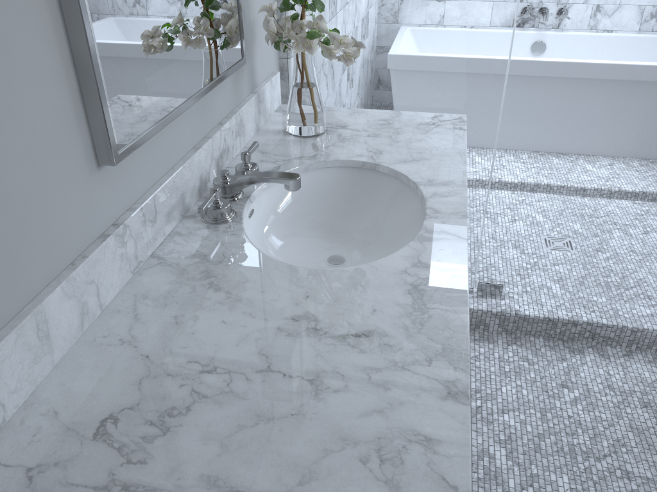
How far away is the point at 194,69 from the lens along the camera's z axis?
123 cm

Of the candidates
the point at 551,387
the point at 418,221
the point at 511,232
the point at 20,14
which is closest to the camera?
the point at 20,14

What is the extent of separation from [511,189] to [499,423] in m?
2.86

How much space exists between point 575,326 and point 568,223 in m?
2.09

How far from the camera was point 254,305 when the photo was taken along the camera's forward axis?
99cm

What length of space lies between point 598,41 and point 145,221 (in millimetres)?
5108

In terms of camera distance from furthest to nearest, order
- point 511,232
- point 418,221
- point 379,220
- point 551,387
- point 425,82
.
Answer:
1. point 425,82
2. point 511,232
3. point 551,387
4. point 379,220
5. point 418,221

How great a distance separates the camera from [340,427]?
2.50ft

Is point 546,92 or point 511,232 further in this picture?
point 546,92

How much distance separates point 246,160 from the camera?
4.59 feet

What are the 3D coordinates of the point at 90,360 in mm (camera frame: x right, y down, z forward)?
(-366, 176, 876)

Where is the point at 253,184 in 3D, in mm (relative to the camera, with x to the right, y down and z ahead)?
(-172, -141, 1299)

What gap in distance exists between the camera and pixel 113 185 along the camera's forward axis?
1.01 m

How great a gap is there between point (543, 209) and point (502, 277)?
72 centimetres

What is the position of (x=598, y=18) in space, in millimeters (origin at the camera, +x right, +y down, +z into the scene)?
(2394, -2018, 5049)

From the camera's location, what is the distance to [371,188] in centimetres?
151

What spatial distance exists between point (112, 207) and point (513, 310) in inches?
65.0

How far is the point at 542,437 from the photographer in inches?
71.5

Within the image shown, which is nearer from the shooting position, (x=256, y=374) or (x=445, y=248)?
(x=256, y=374)

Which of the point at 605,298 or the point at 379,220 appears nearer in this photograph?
the point at 379,220

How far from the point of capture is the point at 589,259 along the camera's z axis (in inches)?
150

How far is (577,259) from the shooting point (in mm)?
3811

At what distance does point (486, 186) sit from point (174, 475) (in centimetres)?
410
